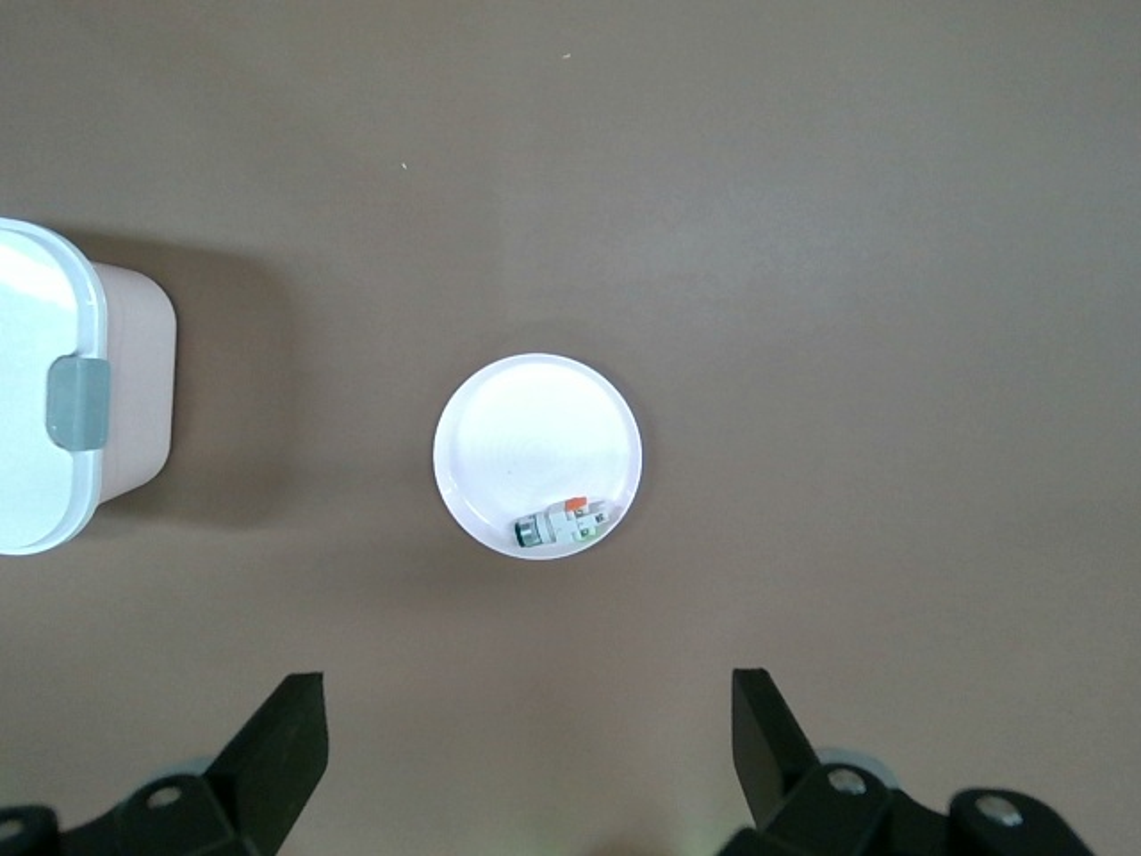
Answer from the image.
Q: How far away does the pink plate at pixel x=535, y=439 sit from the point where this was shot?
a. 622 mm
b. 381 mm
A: a
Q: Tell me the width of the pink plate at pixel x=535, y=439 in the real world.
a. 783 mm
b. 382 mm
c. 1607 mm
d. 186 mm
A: d
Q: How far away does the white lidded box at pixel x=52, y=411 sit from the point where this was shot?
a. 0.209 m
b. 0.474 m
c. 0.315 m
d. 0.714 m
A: b
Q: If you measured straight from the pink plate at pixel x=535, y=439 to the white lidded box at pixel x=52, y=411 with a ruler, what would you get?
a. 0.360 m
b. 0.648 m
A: a
